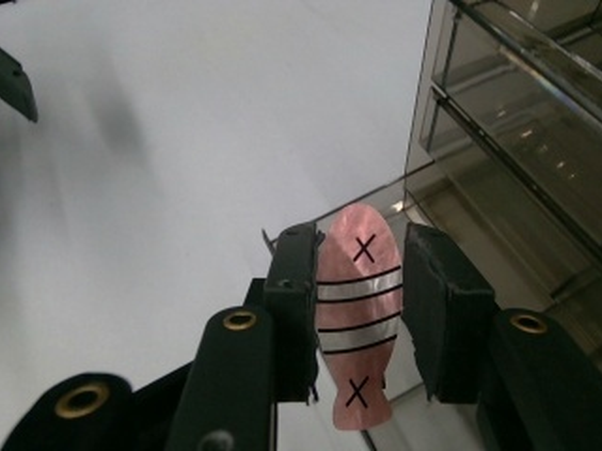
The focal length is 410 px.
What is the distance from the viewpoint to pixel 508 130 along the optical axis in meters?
0.119

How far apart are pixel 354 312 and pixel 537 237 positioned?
0.076 metres

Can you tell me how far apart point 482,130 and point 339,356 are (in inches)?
3.56

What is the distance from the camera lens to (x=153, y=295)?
192 millimetres

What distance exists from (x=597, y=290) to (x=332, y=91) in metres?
0.179

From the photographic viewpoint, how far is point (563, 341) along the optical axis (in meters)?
0.062

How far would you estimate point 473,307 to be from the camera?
0.069 meters

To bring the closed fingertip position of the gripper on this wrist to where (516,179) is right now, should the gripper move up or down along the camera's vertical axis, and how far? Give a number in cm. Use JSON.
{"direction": "up", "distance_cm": 2.3}

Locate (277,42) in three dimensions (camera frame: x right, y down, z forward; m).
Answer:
(-0.016, -0.124, 0.277)

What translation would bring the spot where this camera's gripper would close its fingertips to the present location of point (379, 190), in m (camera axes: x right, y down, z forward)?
(0.025, -0.026, 0.092)

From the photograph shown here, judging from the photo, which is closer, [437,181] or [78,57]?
[437,181]

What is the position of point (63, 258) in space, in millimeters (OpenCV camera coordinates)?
(-119, 17, 210)

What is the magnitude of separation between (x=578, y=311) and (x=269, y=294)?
0.338ft

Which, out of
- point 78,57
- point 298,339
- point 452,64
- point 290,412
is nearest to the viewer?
point 298,339

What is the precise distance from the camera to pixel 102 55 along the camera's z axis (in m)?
0.294

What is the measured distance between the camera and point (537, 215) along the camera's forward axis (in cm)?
12.1

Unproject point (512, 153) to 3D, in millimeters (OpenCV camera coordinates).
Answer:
(64, -22, 121)

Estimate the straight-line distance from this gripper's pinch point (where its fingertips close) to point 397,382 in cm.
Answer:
7.3

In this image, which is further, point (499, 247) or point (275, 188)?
point (275, 188)

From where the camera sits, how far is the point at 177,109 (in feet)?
0.836

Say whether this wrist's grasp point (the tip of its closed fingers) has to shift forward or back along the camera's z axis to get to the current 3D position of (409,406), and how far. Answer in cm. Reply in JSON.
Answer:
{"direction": "forward", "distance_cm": 4.0}

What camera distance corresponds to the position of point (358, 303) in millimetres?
85

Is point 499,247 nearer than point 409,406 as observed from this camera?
No

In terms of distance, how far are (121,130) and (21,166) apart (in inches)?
2.39

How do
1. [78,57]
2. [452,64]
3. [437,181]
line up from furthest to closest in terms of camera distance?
[78,57]
[437,181]
[452,64]

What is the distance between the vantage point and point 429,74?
0.145m

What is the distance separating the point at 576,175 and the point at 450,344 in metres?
0.064
